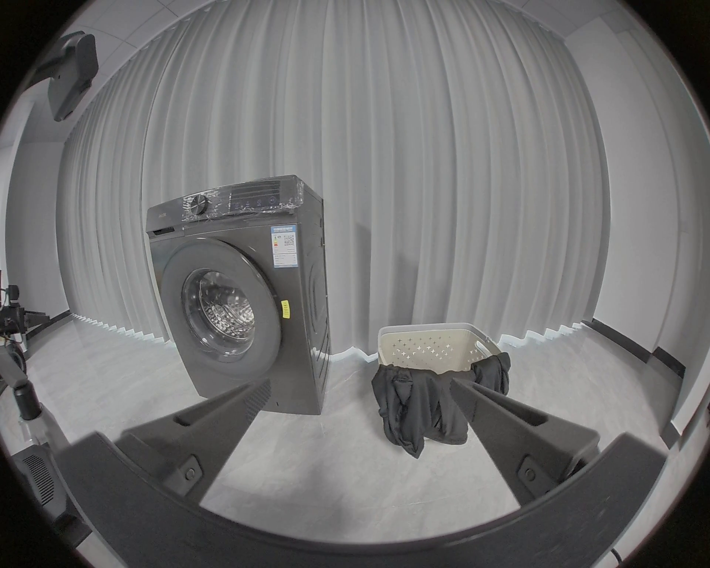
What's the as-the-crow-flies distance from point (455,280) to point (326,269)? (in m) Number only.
0.653
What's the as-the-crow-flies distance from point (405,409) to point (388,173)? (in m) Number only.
0.935
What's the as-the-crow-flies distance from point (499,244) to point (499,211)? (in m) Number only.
0.185
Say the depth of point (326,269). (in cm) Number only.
91.4
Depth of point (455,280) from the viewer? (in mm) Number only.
921
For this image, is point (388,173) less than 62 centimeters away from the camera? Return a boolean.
False
